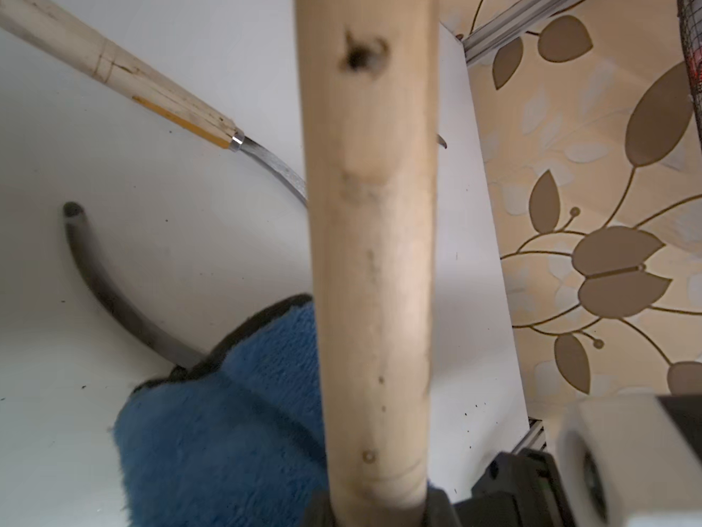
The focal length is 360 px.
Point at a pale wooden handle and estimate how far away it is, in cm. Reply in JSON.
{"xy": [27, 13], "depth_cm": 19.2}
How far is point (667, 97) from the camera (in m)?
0.569
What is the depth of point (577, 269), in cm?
66.7
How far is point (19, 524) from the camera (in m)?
0.173
